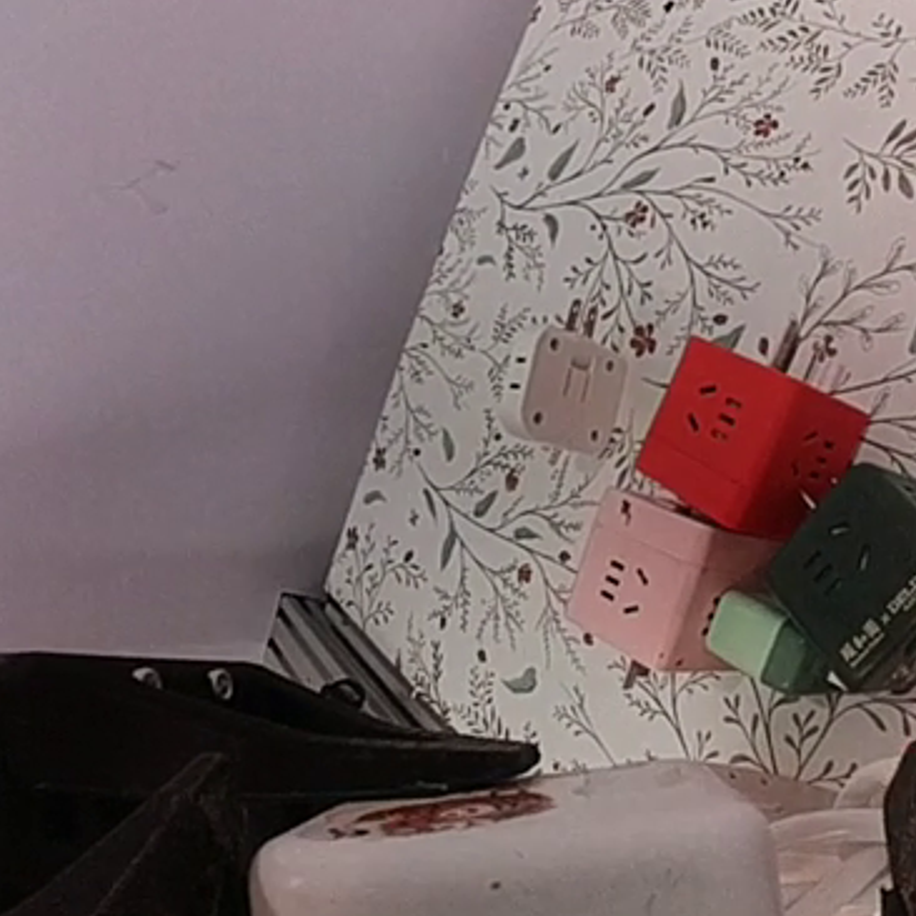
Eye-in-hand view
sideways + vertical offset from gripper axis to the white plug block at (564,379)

right by 0.5 centimeters and down by 9.2 centimeters

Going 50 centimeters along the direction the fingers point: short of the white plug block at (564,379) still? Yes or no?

no

